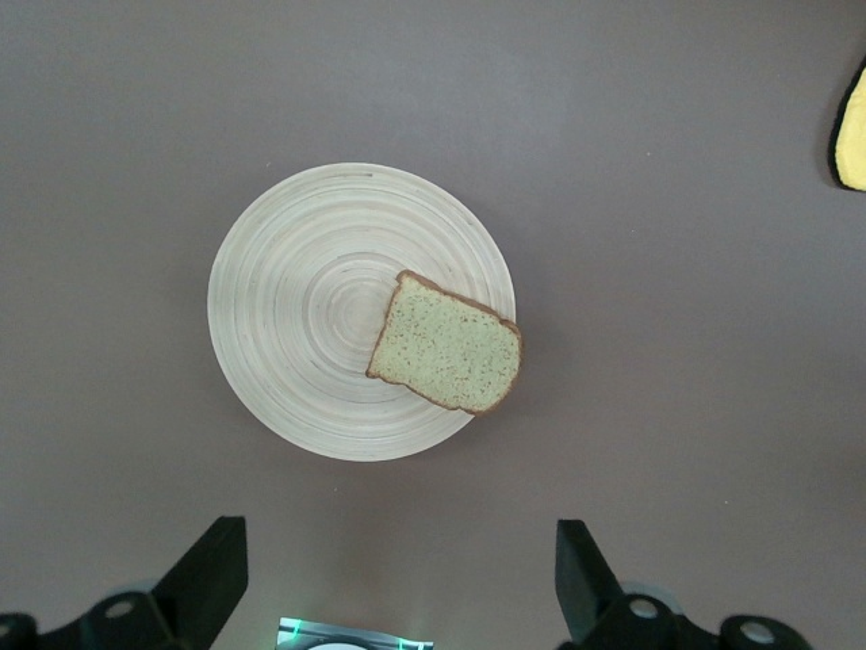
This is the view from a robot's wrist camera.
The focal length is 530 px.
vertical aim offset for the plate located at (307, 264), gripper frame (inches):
up by 4
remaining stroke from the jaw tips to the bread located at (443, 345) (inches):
14
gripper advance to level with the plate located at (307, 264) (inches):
14
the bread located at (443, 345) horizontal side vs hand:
right
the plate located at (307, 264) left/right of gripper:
left
